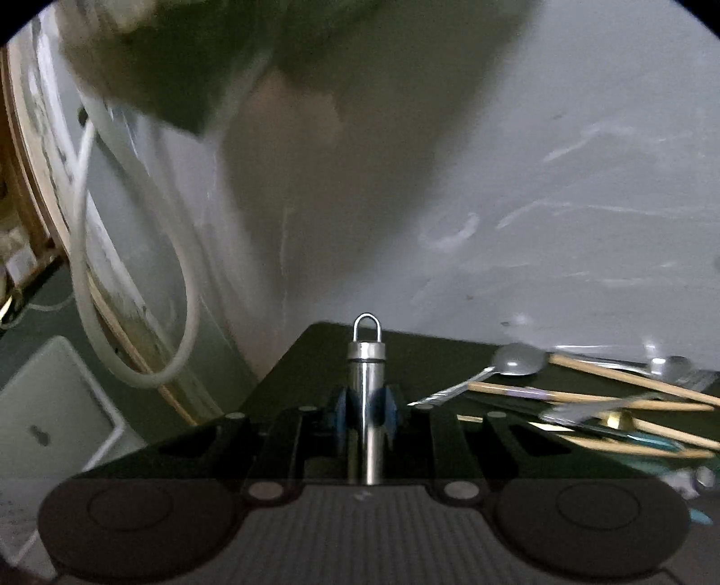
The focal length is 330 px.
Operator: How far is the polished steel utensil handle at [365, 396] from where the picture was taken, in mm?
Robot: 127mm
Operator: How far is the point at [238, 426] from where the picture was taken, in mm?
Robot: 81mm
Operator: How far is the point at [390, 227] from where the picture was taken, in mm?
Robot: 281mm
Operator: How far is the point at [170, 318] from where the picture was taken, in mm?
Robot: 478mm
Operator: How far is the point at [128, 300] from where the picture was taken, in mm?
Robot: 413mm
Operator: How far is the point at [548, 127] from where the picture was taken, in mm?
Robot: 172mm
